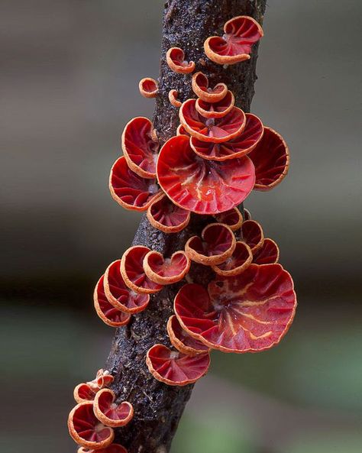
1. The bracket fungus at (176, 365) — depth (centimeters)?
approx. 14.7 cm
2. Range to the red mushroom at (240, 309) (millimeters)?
approx. 145 mm
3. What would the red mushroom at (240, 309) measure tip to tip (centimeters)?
approx. 2.1 cm
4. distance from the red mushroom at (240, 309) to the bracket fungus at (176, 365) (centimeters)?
approx. 1.5 cm
